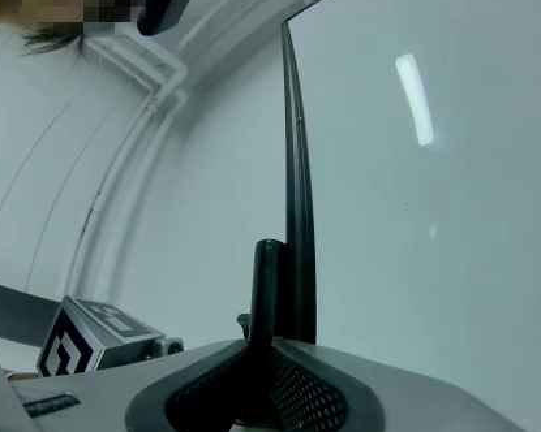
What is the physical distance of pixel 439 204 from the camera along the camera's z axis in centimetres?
34.4

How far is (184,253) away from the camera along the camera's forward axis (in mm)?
867

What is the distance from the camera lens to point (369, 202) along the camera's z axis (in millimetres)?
454

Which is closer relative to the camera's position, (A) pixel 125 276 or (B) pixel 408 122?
(B) pixel 408 122

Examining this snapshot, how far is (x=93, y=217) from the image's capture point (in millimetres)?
838

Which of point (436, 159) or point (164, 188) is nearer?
point (436, 159)

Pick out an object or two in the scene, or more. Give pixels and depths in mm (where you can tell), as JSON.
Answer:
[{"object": "thin post", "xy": [265, 286], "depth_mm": 109}, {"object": "board", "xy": [471, 169]}]

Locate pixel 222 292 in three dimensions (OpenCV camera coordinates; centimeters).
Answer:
(-16.6, 26.1, 63.2)

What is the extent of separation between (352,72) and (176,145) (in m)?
1.32

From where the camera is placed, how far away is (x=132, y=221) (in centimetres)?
105.2

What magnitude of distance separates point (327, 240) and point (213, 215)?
1.757ft

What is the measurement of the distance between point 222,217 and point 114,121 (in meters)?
1.11

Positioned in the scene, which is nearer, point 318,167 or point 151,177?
point 318,167

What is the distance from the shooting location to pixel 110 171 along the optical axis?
3.188 feet

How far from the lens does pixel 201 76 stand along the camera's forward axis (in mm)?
1637

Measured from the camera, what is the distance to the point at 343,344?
362 mm

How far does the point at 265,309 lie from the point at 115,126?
1.55 meters

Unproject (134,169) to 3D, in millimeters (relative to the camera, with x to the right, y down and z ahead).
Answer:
(-896, -328, 1150)
